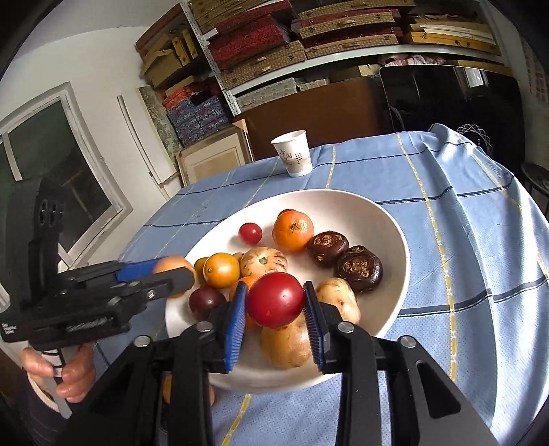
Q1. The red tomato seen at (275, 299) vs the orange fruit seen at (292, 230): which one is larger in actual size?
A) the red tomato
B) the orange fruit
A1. B)

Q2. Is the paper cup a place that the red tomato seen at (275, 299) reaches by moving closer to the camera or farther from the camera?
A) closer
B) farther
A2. B)

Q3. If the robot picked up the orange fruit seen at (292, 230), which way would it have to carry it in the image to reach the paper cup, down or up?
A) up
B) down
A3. A)

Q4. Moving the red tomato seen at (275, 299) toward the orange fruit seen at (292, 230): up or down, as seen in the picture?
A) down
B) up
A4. B)

